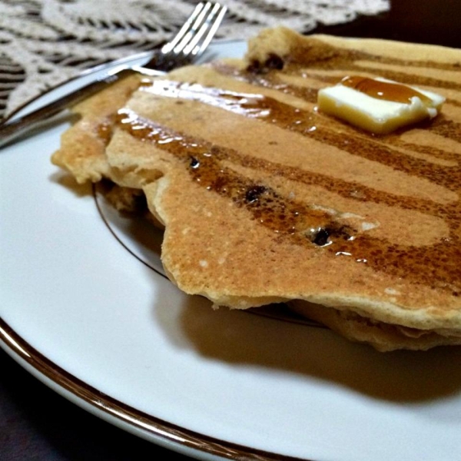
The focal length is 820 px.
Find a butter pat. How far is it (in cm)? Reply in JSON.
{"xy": [379, 104], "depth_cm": 28.7}
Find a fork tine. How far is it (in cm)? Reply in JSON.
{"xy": [203, 30], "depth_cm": 39.9}
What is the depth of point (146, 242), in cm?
28.2
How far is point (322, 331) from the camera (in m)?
0.248
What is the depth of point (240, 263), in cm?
24.3
